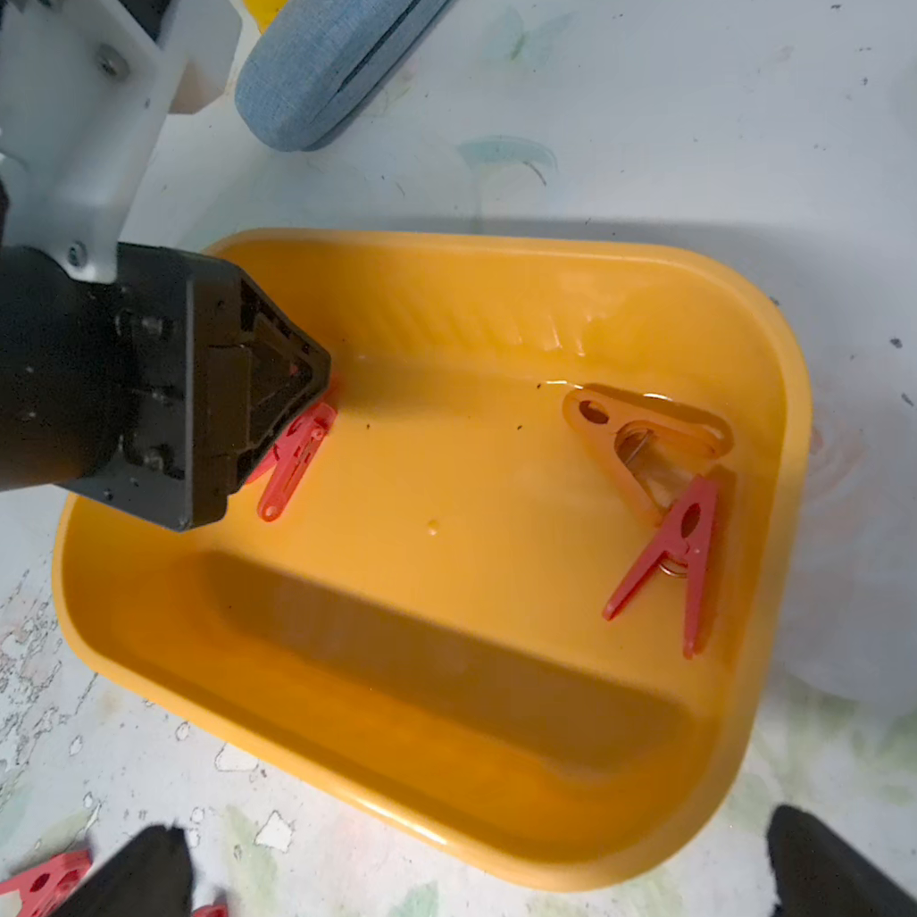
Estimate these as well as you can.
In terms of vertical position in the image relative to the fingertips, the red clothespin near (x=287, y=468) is further up.
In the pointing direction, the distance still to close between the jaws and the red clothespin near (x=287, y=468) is 7.4 in.
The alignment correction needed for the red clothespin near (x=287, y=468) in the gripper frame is 3.2 in to the left and 0.9 in down.
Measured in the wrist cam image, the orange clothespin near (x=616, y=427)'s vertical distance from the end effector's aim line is 0.4 in up.
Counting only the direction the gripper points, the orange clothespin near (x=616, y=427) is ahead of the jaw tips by 5.8 in.
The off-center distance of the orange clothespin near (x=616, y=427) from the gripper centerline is 2.2 in to the right.
